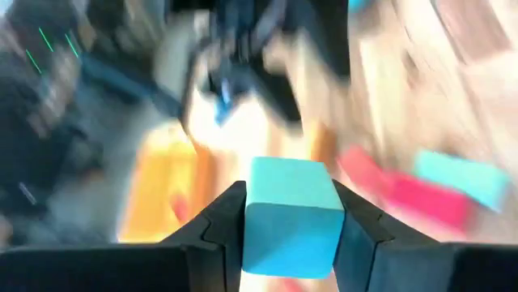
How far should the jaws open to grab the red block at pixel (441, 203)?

1.0 in.

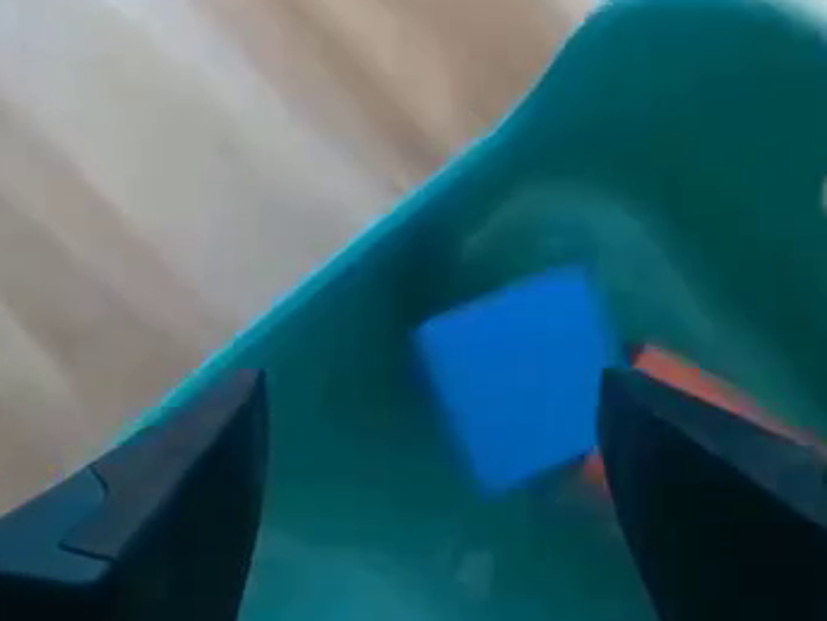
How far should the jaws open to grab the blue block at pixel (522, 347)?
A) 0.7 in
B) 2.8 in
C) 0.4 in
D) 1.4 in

D

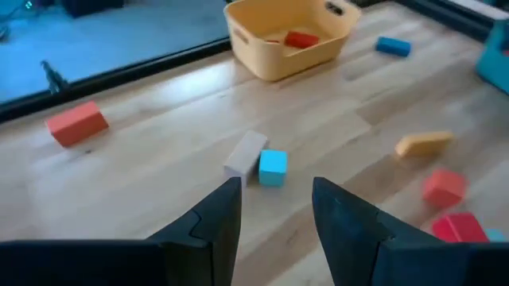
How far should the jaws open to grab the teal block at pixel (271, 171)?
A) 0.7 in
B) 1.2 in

B

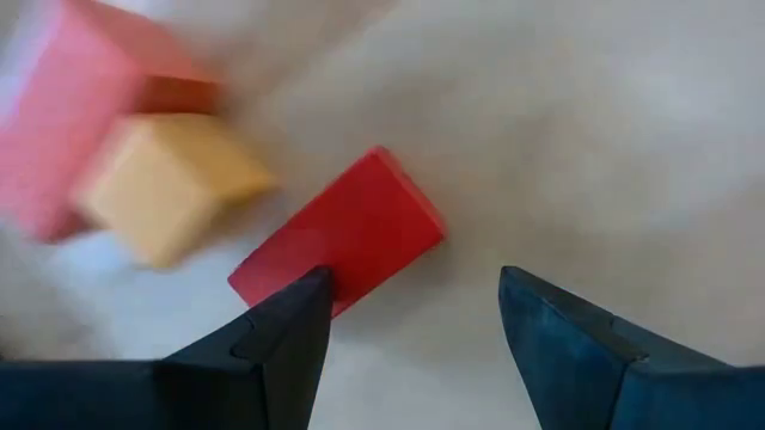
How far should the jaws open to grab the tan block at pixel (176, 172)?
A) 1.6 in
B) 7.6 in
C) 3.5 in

A

